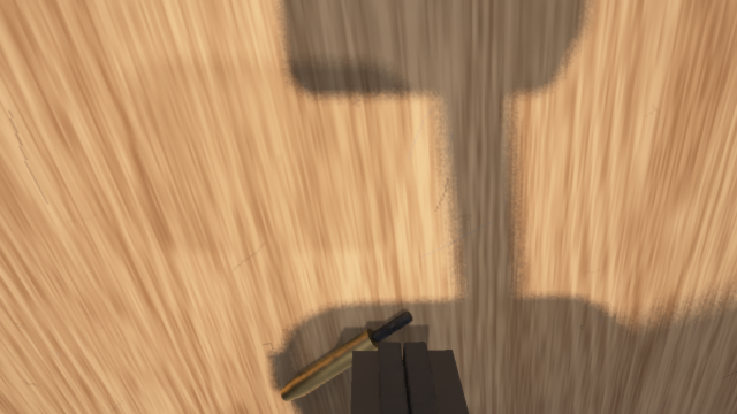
* **fingers to the plug near x=340, y=359 forward along the gripper's pointing direction:** 1 cm.
* **forward reach from the gripper tips to the spot at pixel x=669, y=229:** 2 cm.
* **the spot at pixel x=139, y=397 height off gripper centerline, wrist view:** Down: 3 cm.
